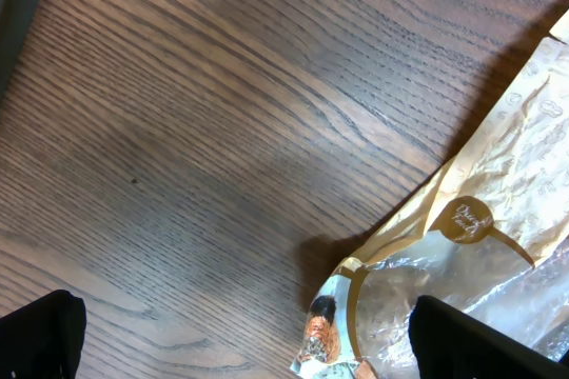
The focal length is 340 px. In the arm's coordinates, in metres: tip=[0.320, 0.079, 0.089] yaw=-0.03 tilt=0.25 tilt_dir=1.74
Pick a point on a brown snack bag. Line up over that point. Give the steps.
Brown snack bag: pixel (472, 247)
Spot straight below the gripper: (251, 213)
Offset right in the image ≈ 0.105 m
Offset up in the image ≈ -0.007 m
Image right, in the arm's axes = (cos(yaw), sin(yaw)) = (cos(-0.03), sin(-0.03)) = (1.000, -0.030)
Image up, in the arm's axes = (-sin(yaw), cos(yaw)) = (0.030, 1.000)
Move = offset right · image right + offset up · image up = 0.105 · (1.000, -0.030) + (-0.007) · (0.030, 1.000) = (0.105, -0.010) m
Goal = tip + move = (0.320, 0.079) + (0.105, -0.010) = (0.425, 0.069) m
Distance to move = √(0.105² + (-0.010)²) = 0.105 m
Lined up to begin with (within 0.02 m)? 0.105 ≥ 0.02, so no
